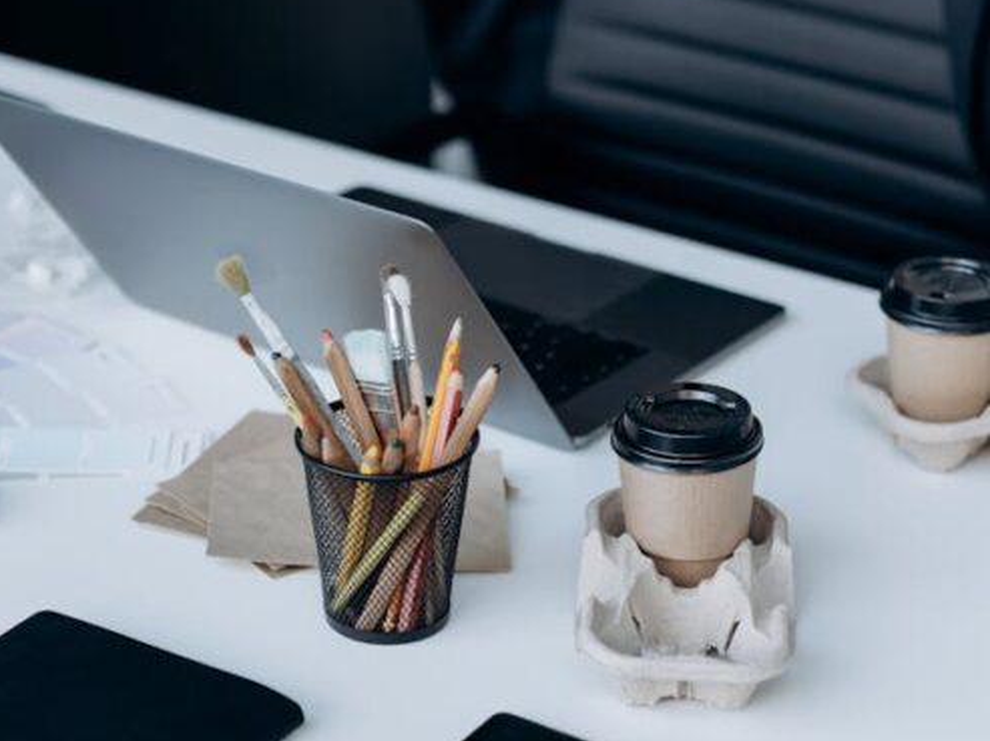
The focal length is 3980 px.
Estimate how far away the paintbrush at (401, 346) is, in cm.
219.3
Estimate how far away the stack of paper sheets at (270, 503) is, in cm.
234.7
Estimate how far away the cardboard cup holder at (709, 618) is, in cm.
217.4
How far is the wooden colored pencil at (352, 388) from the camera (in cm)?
218.2
